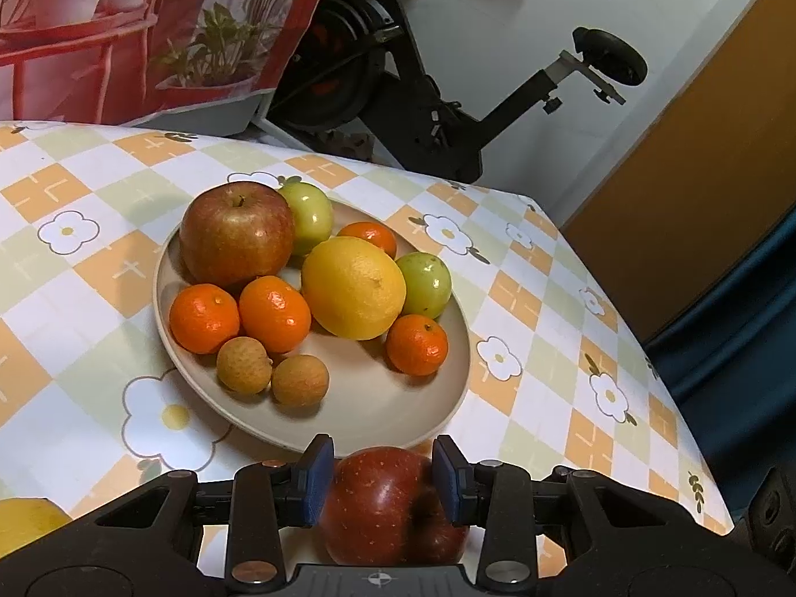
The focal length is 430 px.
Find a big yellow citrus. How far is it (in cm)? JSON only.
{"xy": [353, 287], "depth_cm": 22.1}
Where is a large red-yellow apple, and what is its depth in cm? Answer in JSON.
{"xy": [236, 234], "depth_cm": 20.3}
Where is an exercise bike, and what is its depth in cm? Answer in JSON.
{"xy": [436, 105], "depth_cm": 92.4}
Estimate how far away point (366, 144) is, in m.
1.34
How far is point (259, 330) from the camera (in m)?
0.21
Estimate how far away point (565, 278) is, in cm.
46.8
